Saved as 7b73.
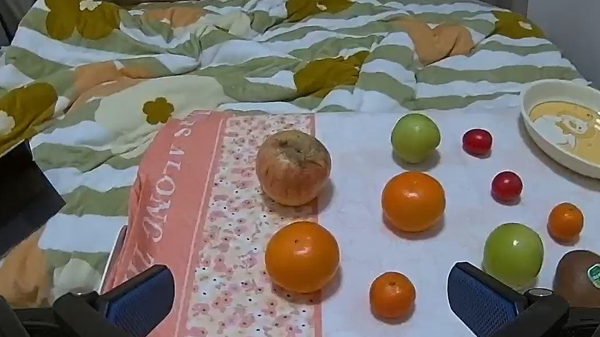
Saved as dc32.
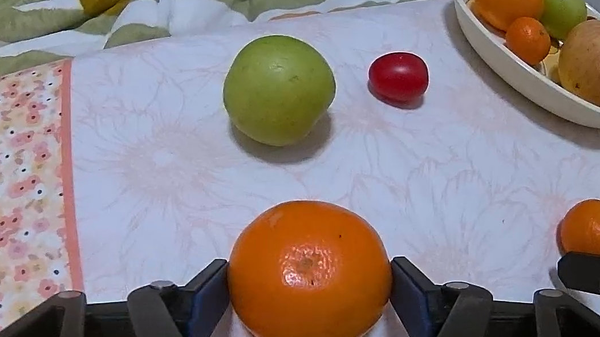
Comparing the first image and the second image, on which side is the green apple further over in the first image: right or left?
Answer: right
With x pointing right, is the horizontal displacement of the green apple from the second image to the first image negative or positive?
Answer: positive
